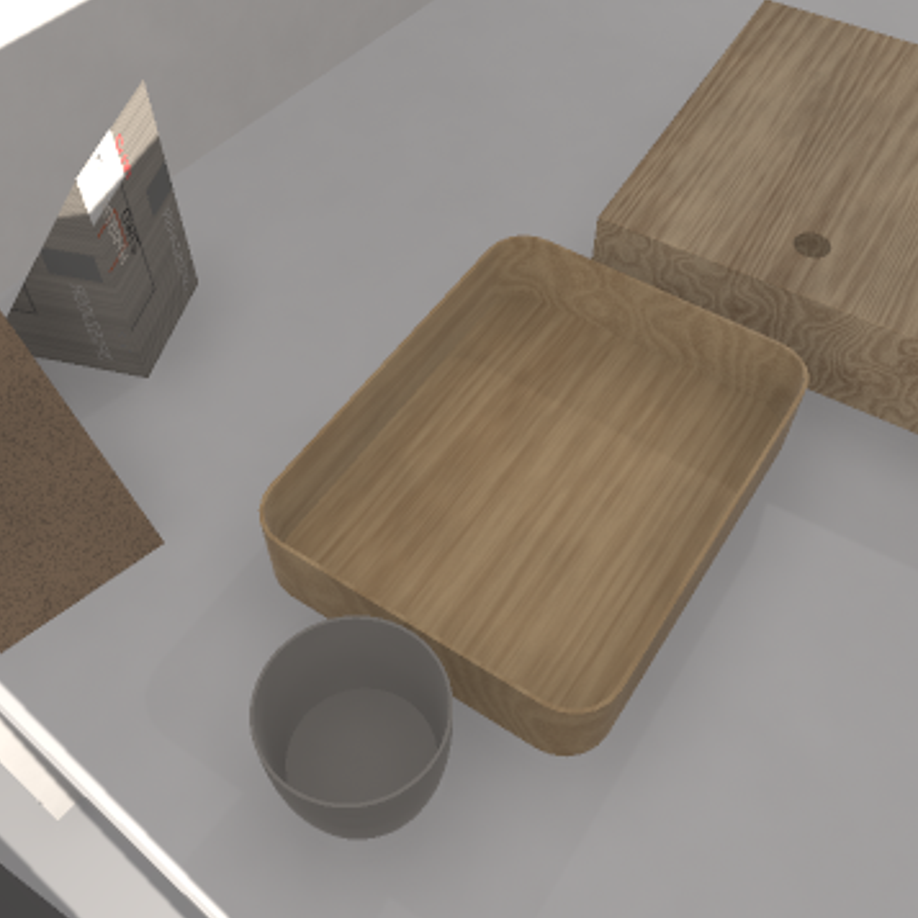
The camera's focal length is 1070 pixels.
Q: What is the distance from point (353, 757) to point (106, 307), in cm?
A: 22.9
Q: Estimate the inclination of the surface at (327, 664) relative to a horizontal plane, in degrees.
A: 84
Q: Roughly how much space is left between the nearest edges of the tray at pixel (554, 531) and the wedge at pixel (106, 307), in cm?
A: 11.1
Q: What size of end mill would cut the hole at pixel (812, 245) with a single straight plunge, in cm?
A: 1.7
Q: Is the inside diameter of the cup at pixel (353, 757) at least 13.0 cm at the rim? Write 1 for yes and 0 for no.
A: 0
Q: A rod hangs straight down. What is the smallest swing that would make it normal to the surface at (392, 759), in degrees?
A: 0
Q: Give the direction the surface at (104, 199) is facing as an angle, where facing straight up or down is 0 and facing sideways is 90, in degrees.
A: 90
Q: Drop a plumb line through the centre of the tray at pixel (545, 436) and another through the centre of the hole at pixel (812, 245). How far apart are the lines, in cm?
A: 16.0
